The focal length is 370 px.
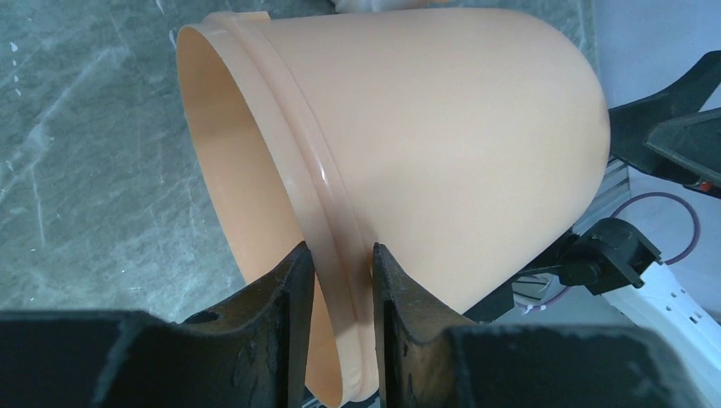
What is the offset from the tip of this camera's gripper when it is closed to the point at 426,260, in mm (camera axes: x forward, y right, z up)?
(15, 36, -7)

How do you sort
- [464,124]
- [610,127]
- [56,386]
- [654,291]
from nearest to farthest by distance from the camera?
[56,386] → [464,124] → [610,127] → [654,291]

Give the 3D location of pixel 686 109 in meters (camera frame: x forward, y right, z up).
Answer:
(0.275, 0.248, 0.074)

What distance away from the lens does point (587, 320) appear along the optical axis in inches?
26.09

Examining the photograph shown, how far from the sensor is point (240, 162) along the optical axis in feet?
0.919

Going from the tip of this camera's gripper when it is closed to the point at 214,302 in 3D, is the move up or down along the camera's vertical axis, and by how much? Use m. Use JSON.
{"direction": "down", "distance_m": 0.072}

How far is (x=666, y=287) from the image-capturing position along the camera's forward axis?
413mm

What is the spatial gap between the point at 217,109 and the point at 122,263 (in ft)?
0.514

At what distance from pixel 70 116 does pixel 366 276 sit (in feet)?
0.886

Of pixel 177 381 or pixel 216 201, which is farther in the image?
pixel 216 201

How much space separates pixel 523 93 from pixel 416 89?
0.070 m

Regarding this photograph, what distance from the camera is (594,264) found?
0.424 metres

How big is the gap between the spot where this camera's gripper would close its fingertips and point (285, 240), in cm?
14.7

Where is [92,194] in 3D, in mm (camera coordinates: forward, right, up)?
(284, -209, 9)

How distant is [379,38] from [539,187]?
4.65 inches

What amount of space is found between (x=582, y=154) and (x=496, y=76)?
8.6 cm

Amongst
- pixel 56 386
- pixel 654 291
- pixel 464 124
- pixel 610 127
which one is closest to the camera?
pixel 56 386

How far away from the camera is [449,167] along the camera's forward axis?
165mm

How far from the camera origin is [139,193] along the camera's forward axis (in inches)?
11.78

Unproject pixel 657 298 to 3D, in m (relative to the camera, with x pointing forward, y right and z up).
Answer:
(0.406, 0.334, -0.104)

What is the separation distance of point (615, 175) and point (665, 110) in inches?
17.34

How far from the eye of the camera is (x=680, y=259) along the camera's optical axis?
0.645m

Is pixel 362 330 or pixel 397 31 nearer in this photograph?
pixel 362 330

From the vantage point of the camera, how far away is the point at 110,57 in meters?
0.279

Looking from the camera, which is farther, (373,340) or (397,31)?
(397,31)

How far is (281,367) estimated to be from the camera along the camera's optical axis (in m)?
0.081

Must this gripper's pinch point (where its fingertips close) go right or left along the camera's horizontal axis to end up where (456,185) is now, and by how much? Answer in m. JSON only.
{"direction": "right", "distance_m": 0.050}
